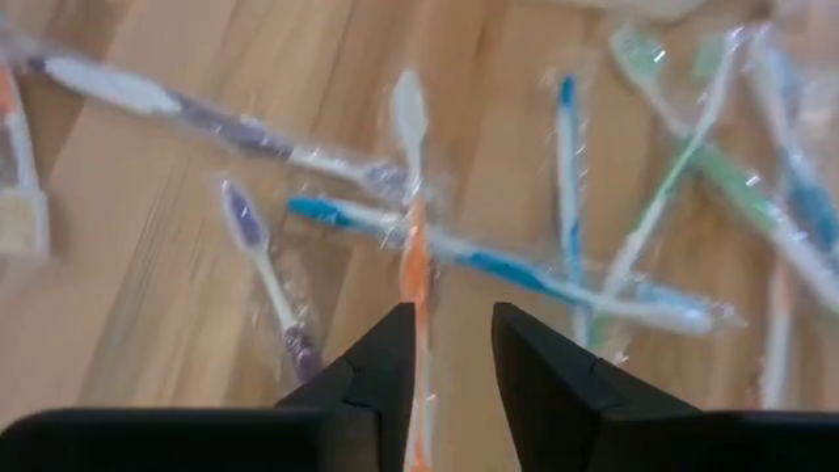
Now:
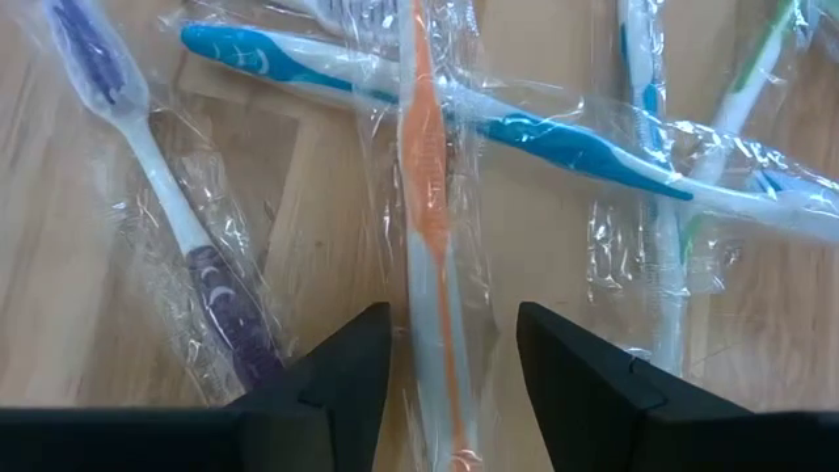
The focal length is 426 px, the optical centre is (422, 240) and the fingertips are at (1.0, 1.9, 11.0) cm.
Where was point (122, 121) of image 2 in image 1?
[255, 255]
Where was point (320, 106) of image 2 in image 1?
[363, 241]
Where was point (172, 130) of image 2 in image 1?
[280, 257]
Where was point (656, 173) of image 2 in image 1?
[572, 289]
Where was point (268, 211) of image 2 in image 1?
[330, 305]
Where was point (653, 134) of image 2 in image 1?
[572, 263]
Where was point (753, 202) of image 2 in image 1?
[633, 309]
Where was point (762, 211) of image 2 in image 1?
[639, 315]
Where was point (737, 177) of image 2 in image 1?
[630, 292]
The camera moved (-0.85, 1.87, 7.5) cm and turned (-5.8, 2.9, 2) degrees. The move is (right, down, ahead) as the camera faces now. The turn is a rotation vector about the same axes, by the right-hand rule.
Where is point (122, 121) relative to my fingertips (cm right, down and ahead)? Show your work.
In image 1: (255, 255)
Lens distortion: small
Without the rotation = (255, 255) rotated by (5.8, -2.9, -2) degrees = (229, 218)
Parallax in x = 229 - 122 = 107 px
Pixels from centre = 229 - 422 = -193 px
Depth = (focal length * move right - pixels from centre * move ahead) / parallax = (426 * (-0.85) - (-193) * 7.5) / 107 = (-362.1 - (-1447.5)) / 107 = 1085.4 / 107 = 10.1 cm
Right of the camera = (x - centre x) * depth / focal length = (122 - 422) * 10.1 / 426 = -7.1 cm
Down from the camera = (y - centre y) * depth / focal length = (121 - 240) * 10.1 / 426 = -2.8 cm
Offset = (right, down, depth) - fingertips = (-7.1, -2.8, 10.1) - (1.0, 1.9, 11.0) = (-8.1, -4.7, -0.9) cm
Between the fingers? no
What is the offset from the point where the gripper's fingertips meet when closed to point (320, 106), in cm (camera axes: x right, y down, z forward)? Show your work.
In image 1: (363, 241)
Lens distortion: small
Without the rotation = (363, 241) rotated by (5.8, -2.9, -2) degrees = (340, 200)
Parallax in y = 200 - 106 = 94 px
Pixels from centre = 200 - 240 = -40 px
Depth = (focal length * move down - pixels from centre * move ahead) / parallax = (426 * 1.87 - (-40) * 7.5) / 94 = (796.62 - (-300)) / 94 = 1096.62 / 94 = 11.7 cm
Right of the camera = (x - centre x) * depth / focal length = (320 - 422) * 11.7 / 426 = -2.8 cm
Down from the camera = (y - centre y) * depth / focal length = (106 - 240) * 11.7 / 426 = -3.7 cm
Offset = (right, down, depth) - fingertips = (-2.8, -3.7, 11.7) - (1.0, 1.9, 11.0) = (-3.8, -5.6, 0.7) cm
Between the fingers? no
